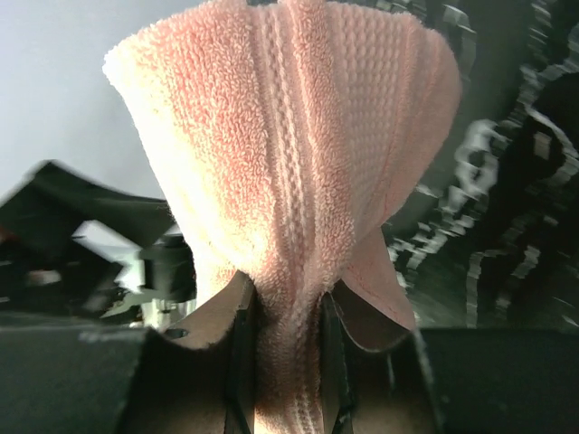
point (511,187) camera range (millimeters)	189
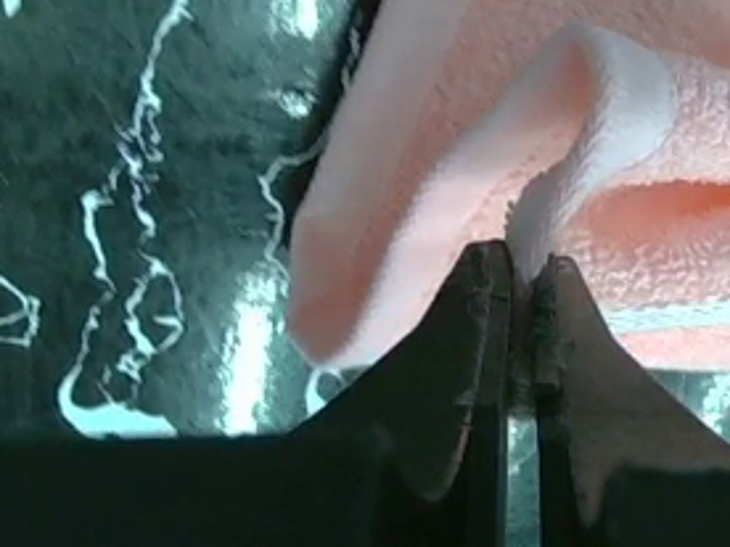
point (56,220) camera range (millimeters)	212
